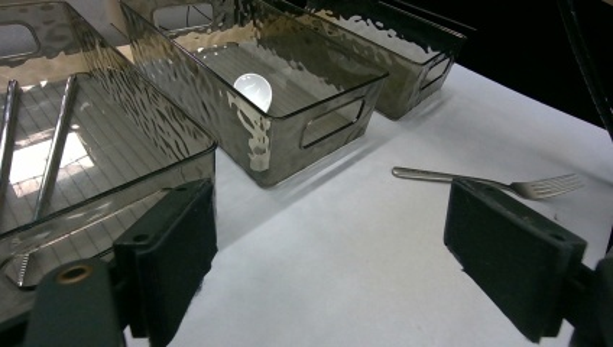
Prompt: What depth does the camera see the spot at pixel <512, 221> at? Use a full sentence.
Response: In this image, the depth of the spot at pixel <512, 221> is roughly 7.4 cm.

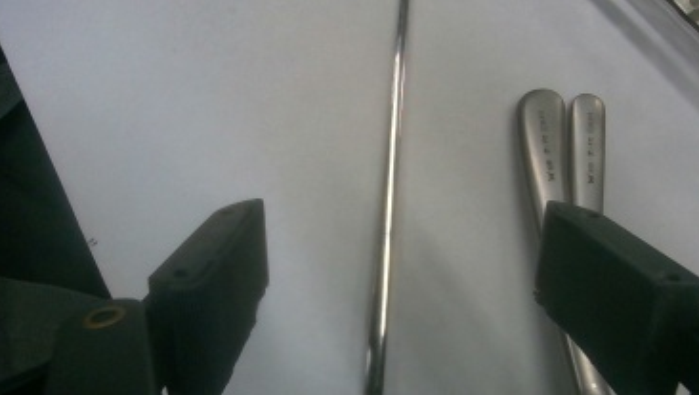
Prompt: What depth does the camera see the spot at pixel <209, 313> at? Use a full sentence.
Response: In this image, the depth of the spot at pixel <209, 313> is roughly 6.9 cm.

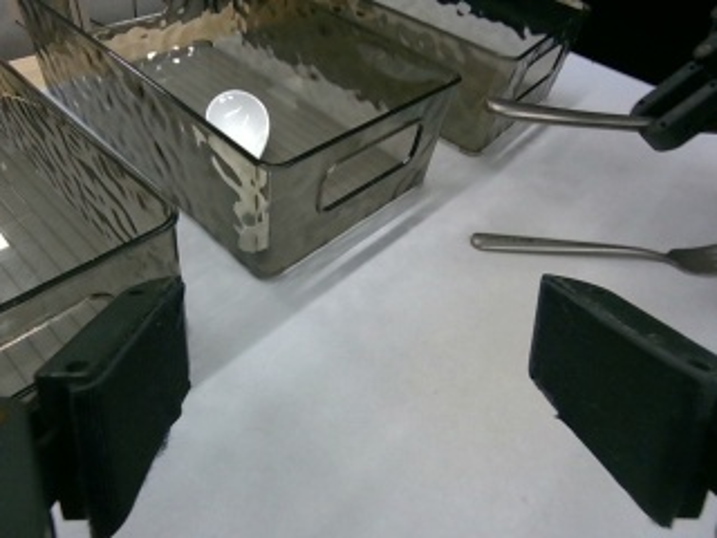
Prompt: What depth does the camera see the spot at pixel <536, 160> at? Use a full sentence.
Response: In this image, the depth of the spot at pixel <536, 160> is roughly 38.5 cm.

